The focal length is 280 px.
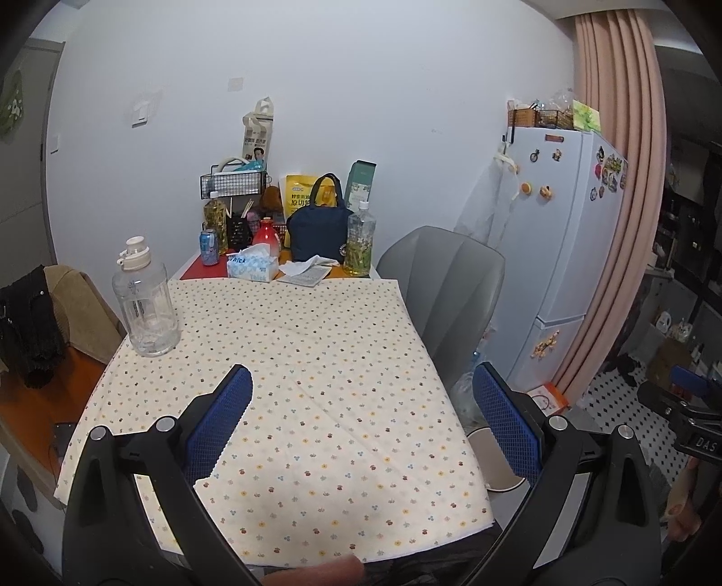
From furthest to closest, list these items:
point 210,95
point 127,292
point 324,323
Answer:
point 210,95
point 324,323
point 127,292

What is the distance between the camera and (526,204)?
1.08 meters

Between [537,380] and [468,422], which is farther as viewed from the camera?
[537,380]

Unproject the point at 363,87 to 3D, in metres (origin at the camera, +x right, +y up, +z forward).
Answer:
(0.011, 0.862, 0.963)

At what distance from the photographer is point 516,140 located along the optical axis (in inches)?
42.18

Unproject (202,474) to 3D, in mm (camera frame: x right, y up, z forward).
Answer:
(-50, -59, 63)

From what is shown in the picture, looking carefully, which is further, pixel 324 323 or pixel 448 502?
pixel 324 323

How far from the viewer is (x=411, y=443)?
0.36m

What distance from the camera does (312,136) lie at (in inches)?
40.51

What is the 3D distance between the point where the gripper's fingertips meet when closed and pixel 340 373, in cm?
38.1

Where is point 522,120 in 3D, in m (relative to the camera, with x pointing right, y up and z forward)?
(0.798, 0.832, 1.009)

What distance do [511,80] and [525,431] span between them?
1659mm

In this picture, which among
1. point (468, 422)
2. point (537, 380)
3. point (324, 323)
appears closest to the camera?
point (324, 323)

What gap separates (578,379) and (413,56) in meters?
1.88

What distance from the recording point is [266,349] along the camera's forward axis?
52.2 centimetres

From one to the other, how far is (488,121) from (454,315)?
3.354 ft

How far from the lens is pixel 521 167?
42.20 inches

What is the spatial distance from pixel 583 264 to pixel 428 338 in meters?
0.81

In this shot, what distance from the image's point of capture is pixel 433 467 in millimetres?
327

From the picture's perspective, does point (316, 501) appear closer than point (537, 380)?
Yes

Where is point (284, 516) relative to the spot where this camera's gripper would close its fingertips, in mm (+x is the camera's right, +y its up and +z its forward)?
(-91, -239, 109)

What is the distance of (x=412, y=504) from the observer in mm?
272

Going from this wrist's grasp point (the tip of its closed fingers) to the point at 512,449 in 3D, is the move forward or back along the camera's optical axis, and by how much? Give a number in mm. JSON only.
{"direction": "back", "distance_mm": 59}

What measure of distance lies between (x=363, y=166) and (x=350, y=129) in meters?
0.19

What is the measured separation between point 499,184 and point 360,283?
969 mm

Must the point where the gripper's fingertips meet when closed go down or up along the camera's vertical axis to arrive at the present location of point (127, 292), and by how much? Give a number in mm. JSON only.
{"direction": "up", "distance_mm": 28}

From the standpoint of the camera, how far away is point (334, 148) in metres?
1.07
